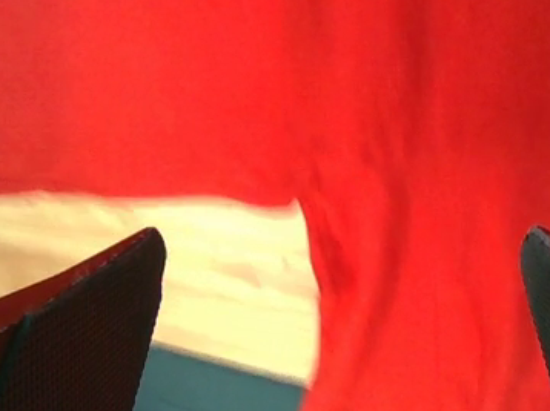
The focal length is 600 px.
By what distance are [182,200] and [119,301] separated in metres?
0.20

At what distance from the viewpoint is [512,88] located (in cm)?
21.9

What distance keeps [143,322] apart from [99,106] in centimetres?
21.4

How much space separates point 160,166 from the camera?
326 millimetres

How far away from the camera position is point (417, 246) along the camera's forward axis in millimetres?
267

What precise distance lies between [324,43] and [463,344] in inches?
5.98

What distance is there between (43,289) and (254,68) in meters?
0.18

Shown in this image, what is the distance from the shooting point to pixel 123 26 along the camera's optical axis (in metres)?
0.30

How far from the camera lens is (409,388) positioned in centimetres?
29.7

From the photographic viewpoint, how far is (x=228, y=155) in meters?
0.30

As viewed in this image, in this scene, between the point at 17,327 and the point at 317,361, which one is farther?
the point at 317,361

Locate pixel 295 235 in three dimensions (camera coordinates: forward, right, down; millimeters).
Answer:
(300, 11, 15)

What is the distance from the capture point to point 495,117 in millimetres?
227

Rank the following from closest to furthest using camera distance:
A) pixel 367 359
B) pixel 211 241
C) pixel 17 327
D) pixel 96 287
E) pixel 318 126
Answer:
pixel 17 327 → pixel 96 287 → pixel 318 126 → pixel 367 359 → pixel 211 241

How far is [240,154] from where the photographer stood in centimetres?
29.7

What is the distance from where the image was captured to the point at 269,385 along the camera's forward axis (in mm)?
346

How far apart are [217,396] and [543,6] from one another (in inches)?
11.09

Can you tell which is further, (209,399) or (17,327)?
(209,399)

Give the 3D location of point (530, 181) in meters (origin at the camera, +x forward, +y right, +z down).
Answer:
(0.230, 0.103, -0.009)

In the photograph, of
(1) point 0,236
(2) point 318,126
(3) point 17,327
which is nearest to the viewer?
(3) point 17,327

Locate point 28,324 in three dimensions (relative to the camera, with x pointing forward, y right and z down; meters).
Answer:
(0.094, -0.036, 0.018)

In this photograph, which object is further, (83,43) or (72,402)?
(83,43)

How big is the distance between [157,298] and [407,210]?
143mm
